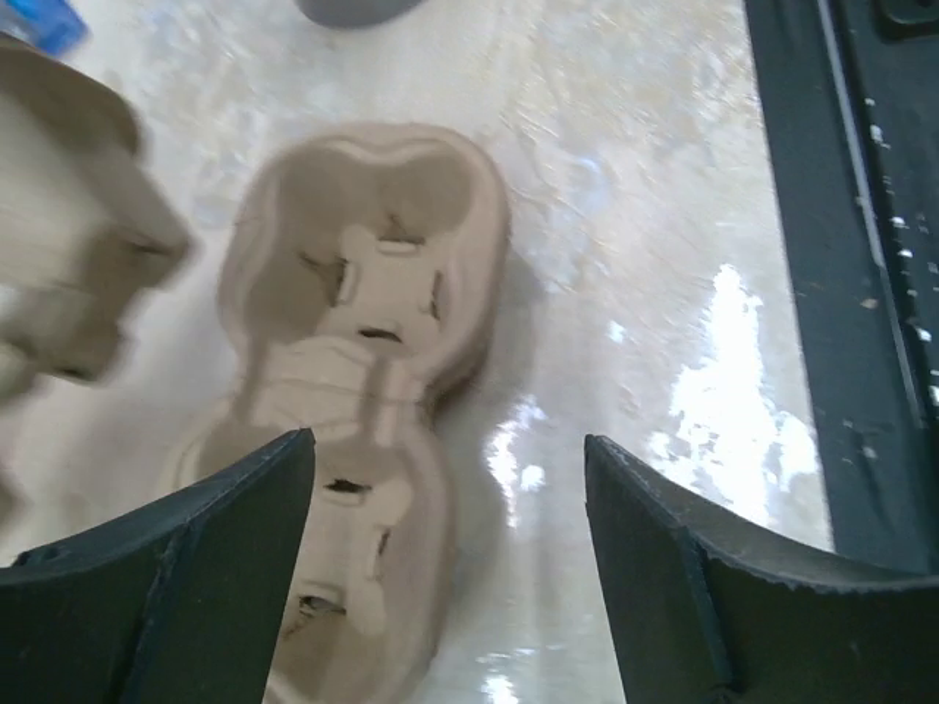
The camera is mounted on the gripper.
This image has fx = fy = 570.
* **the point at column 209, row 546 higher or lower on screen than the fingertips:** Lower
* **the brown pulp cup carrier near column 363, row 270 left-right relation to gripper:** Left
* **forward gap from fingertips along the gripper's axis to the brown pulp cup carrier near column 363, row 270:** 11.9 cm
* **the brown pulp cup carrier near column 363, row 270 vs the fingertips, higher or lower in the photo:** Higher
